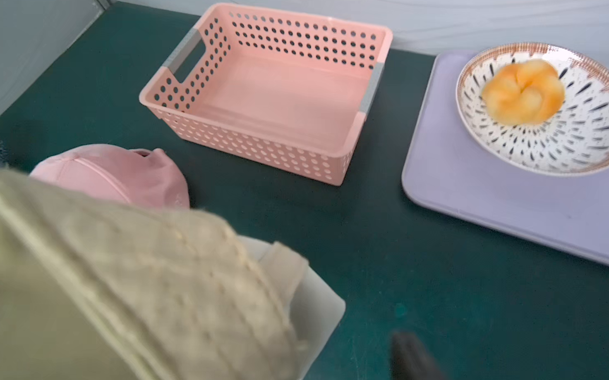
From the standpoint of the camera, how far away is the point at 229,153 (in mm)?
432

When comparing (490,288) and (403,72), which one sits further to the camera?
(403,72)

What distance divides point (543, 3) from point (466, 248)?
1.109ft

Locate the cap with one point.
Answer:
(82, 291)

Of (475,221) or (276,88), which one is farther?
(276,88)

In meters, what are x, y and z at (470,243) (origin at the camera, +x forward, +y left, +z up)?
(0.326, -0.200, -0.060)

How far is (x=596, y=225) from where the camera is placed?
31.2 centimetres

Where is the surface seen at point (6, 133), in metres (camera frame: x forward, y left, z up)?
(0.515, 0.524, 0.093)

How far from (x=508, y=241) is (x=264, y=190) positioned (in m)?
0.312

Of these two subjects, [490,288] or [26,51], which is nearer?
[490,288]

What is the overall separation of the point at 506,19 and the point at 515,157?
0.684 feet

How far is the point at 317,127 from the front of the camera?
43.0 centimetres

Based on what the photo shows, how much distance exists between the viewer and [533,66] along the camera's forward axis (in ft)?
1.150

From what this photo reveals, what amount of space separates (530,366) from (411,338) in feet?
0.940

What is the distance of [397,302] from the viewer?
0.308m

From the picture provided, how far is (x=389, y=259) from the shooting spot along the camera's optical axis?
33.0cm

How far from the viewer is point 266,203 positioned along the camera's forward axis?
386 millimetres

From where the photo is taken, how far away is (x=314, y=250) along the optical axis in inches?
13.67
